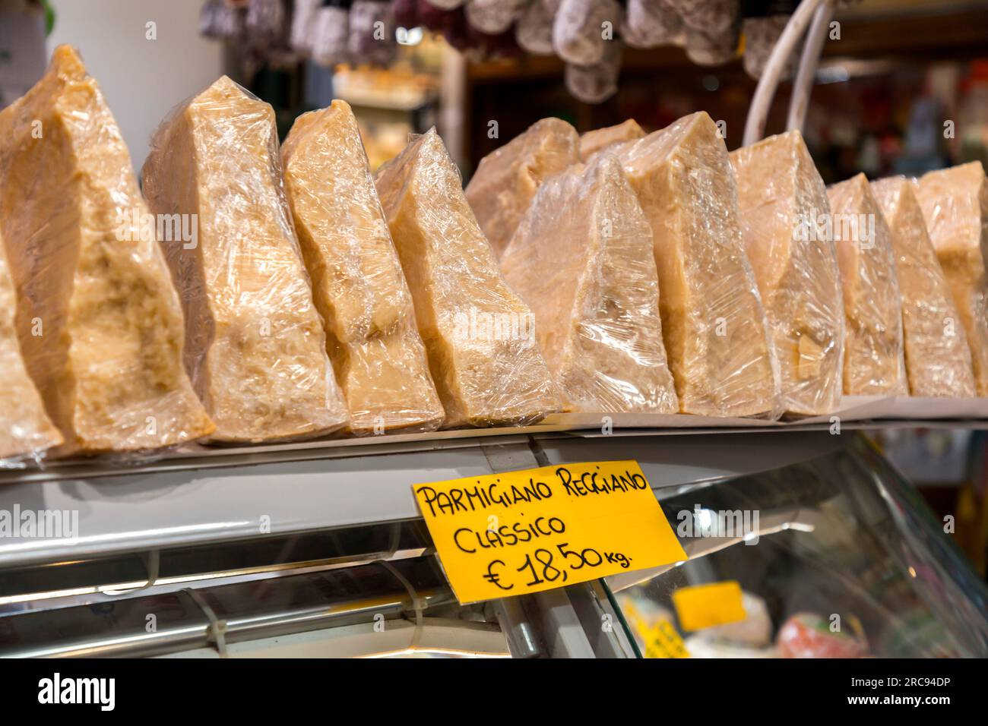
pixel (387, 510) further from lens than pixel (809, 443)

no

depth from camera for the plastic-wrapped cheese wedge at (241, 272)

~72.8 centimetres

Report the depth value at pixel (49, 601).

~69.6 centimetres

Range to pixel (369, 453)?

~76.1 centimetres

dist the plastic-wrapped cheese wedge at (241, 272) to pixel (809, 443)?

~43.2 centimetres

